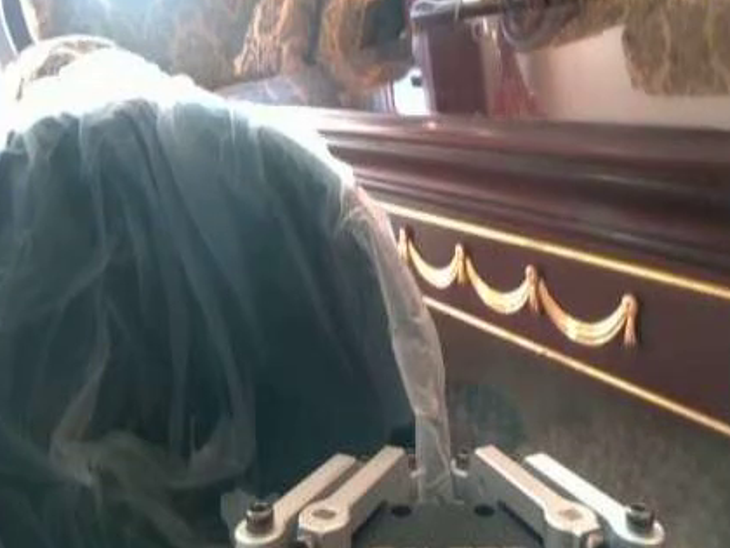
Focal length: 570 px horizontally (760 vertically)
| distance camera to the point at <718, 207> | 404 millimetres |
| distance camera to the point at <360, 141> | 769 millimetres |
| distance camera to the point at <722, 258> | 417 millimetres |
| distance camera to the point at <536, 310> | 596 millimetres |
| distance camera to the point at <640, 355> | 504 millimetres |
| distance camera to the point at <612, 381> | 539 millimetres |
